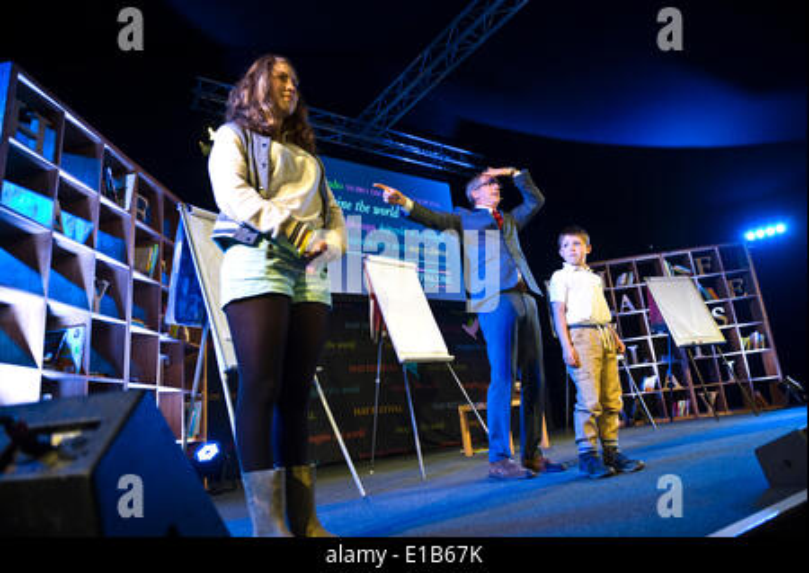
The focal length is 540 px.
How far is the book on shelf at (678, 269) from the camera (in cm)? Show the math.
Edges: (664, 265), (692, 274)
Actual span: about 36.4 cm
Span in pixels = sqrt((692 - 664)^2 + (274 - 265)^2) = 29 px
Depth = focal length * actual span / span in pixels = 540 * 36.4 / 29 = 677.8 cm
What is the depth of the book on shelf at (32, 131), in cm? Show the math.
Edges: (20, 101), (53, 160)
Actual span: about 34.8 cm
Span in pixels = sqrt((53 - 20)^2 + (160 - 101)^2) = 68 px
Depth = focal length * actual span / span in pixels = 540 * 34.8 / 68 = 276.4 cm
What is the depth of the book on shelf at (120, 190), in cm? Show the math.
Edges: (104, 166), (128, 209)
Actual span: about 33.2 cm
Span in pixels = sqrt((128 - 104)^2 + (209 - 166)^2) = 49 px
Depth = focal length * actual span / span in pixels = 540 * 33.2 / 49 = 365.9 cm
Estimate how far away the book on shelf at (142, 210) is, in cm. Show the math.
Edges: (143, 196), (143, 222)
Actual span: about 19.2 cm
Span in pixels = 222 - 196 = 26 px
Depth = focal length * actual span / span in pixels = 540 * 19.2 / 26 = 398.8 cm
